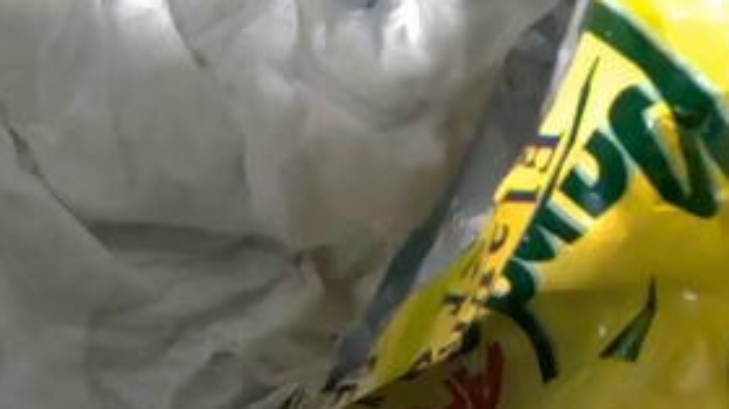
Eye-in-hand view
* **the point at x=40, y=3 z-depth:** 89 mm
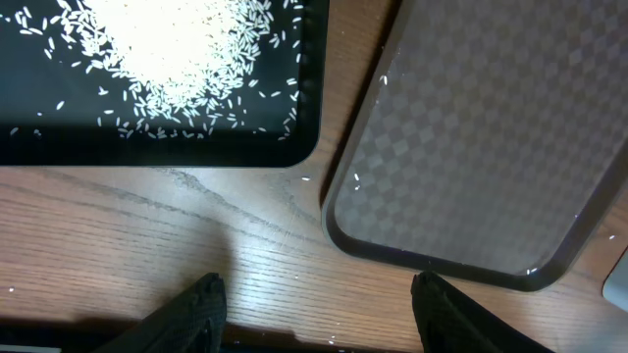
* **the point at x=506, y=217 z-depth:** 320 mm
